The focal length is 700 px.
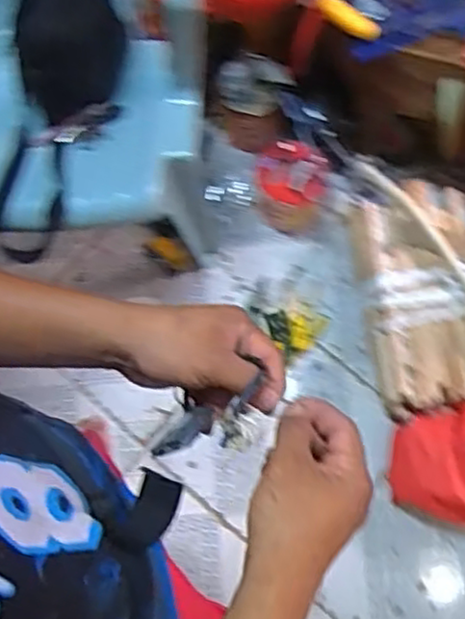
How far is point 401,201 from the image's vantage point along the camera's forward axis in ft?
4.651

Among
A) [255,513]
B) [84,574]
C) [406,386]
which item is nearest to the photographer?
[84,574]

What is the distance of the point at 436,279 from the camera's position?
1.344 metres

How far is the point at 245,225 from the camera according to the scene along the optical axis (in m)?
1.563

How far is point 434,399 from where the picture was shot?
131.6 cm

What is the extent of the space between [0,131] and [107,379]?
55.2 cm

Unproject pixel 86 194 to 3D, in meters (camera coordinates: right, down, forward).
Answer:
(-0.252, -0.198, 1.214)

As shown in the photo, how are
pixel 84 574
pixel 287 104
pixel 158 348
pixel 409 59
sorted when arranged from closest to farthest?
pixel 84 574 → pixel 158 348 → pixel 409 59 → pixel 287 104

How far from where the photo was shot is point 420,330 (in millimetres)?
1333

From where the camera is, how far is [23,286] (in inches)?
20.34

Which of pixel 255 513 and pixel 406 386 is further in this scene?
pixel 406 386

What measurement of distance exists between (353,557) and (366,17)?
3.322 feet

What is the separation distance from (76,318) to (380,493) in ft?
3.433

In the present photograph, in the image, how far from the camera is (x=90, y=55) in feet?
3.809

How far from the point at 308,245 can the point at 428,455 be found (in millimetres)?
521

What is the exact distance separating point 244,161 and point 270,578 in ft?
4.184

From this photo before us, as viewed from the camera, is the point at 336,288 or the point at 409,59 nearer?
the point at 409,59

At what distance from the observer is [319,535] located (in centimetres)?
44.5

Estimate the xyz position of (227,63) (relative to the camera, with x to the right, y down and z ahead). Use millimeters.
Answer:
(-10, -522, 1468)

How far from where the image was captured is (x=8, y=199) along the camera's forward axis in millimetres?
1197

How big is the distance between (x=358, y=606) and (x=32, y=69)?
3.765ft

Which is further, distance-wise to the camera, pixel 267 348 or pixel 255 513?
pixel 267 348

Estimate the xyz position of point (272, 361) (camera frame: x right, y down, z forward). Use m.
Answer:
(0.031, 0.040, 0.533)
